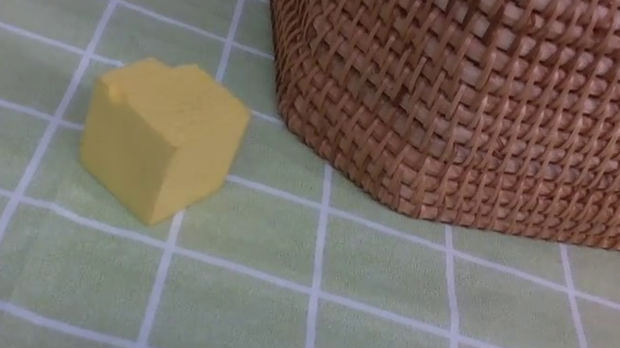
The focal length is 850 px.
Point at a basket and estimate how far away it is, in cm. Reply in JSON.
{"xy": [561, 61], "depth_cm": 26.2}
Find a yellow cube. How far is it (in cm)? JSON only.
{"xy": [163, 139], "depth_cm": 24.5}
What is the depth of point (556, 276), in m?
0.315
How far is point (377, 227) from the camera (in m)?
0.302
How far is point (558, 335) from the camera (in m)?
0.295
